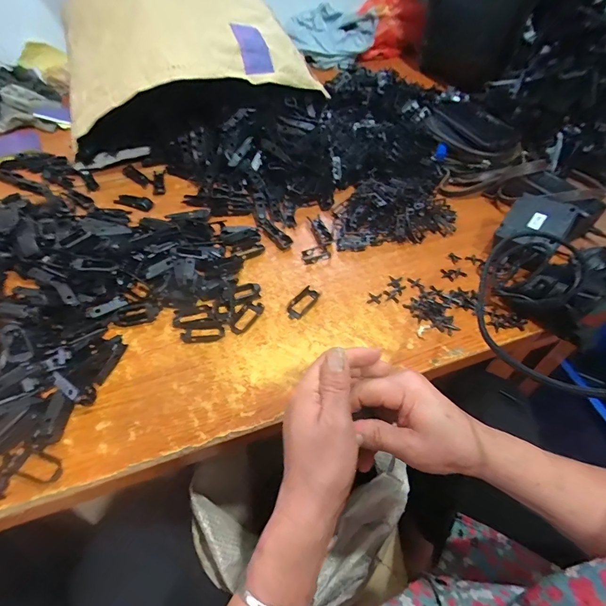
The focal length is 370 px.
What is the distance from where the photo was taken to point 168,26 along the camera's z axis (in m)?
0.576

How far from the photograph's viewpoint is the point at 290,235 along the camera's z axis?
560 millimetres

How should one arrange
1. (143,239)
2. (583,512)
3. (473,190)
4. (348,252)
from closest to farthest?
(583,512) → (143,239) → (348,252) → (473,190)

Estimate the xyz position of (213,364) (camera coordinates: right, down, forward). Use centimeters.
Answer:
(-9.9, 6.8, 41.0)

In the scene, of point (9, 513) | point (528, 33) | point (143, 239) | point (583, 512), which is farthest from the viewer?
point (528, 33)

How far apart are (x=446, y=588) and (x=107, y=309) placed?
47.1 cm

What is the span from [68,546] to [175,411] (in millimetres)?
205

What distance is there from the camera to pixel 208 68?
57.9 cm

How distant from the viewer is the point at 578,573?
0.287 meters

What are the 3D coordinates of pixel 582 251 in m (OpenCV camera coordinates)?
(0.316, -0.058, 0.419)

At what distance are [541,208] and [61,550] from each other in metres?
0.711

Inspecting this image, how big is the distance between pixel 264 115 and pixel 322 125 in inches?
4.06

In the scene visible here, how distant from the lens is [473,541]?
0.462m

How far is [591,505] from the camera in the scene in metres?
0.286

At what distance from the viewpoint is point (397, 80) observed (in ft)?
2.567

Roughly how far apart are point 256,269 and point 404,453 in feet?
1.015

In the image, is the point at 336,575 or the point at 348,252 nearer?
the point at 336,575

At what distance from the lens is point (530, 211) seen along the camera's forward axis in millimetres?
499

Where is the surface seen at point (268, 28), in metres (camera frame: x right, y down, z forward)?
(-0.062, -0.493, 0.667)

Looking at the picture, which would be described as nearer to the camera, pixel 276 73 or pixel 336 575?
pixel 336 575

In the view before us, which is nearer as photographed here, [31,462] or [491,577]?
[31,462]

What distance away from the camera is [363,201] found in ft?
1.887

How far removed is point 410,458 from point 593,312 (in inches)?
11.77
